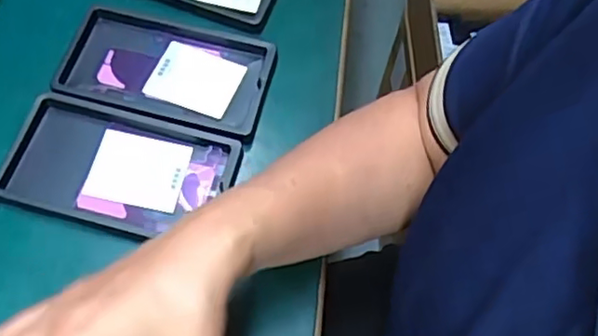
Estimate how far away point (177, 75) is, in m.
0.49
